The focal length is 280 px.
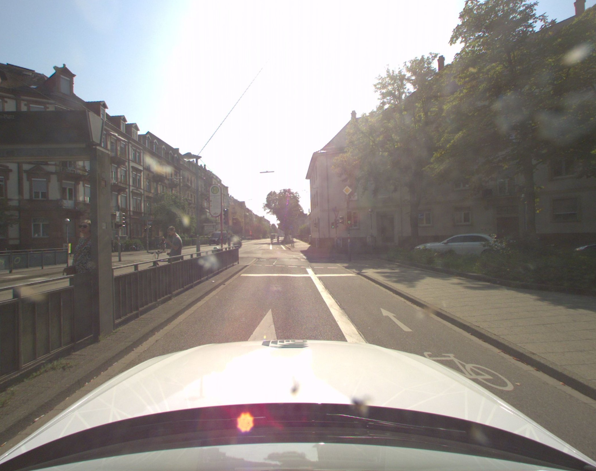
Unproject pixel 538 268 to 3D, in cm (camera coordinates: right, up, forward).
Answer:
(565, -76, 692)

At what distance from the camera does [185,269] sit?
705 centimetres

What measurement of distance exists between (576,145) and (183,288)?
1332 cm

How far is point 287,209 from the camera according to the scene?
194 ft

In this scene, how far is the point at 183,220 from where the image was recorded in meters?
42.7

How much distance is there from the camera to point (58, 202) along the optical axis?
26433 millimetres

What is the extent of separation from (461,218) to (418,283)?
20.6 metres

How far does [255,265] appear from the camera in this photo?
49.9 ft

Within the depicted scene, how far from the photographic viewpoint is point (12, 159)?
3710mm

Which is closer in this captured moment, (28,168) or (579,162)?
(579,162)

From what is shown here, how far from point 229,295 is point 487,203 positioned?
2374cm

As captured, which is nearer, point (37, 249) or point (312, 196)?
point (37, 249)

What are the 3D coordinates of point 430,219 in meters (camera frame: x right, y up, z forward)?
(12.42, 1.52, 26.97)

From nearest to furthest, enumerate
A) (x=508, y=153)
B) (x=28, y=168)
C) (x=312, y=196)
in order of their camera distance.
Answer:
(x=508, y=153), (x=28, y=168), (x=312, y=196)

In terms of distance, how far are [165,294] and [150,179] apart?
1778 inches

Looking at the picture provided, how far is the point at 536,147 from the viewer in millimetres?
9307

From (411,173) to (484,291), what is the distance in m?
18.0

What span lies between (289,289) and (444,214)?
22400 millimetres

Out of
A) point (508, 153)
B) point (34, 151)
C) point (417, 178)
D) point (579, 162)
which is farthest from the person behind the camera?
point (417, 178)

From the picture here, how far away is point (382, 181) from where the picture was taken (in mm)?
22294

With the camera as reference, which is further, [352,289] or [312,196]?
[312,196]

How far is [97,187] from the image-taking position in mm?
31470

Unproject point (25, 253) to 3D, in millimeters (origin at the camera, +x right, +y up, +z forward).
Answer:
(-26365, -1763, 25195)
